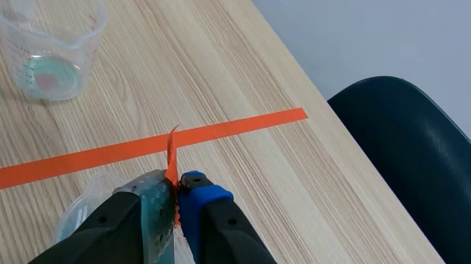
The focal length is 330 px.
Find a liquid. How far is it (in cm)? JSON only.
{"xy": [49, 78], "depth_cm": 29.2}
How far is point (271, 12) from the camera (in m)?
0.930
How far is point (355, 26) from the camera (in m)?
0.934
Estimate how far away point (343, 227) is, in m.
0.395
